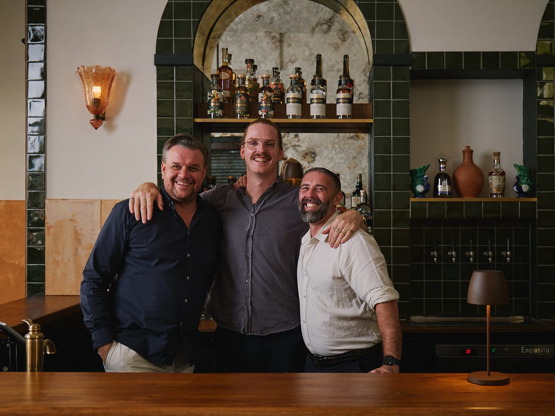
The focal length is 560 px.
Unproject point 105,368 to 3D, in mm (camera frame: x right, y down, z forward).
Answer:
(-749, 699, 2423)

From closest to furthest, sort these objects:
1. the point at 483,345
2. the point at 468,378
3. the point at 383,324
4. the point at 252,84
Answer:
the point at 468,378, the point at 383,324, the point at 483,345, the point at 252,84

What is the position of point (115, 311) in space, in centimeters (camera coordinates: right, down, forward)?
(-71, 45, 243)

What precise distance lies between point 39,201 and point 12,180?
99 cm

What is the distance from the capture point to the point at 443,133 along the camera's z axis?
393 cm

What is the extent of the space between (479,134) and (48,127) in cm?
292

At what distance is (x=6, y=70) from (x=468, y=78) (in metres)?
3.61

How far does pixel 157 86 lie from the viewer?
3.64 metres

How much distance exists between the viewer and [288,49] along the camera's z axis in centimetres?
452

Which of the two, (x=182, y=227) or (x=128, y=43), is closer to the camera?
(x=182, y=227)

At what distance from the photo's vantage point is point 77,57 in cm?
366

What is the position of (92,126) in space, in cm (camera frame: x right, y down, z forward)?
(-121, -53, 366)

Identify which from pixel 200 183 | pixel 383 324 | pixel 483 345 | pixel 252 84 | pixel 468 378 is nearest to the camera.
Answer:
pixel 468 378

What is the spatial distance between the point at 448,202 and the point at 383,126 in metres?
0.64

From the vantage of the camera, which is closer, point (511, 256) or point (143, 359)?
point (143, 359)

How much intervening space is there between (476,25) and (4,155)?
367 cm

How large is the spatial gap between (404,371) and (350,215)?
1.39 m

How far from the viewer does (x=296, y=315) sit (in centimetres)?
255

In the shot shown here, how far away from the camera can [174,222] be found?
8.06 feet

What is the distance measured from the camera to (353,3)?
12.1 feet

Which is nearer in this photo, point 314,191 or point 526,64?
point 314,191

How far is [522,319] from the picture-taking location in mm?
3708

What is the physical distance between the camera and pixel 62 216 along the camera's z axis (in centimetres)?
368
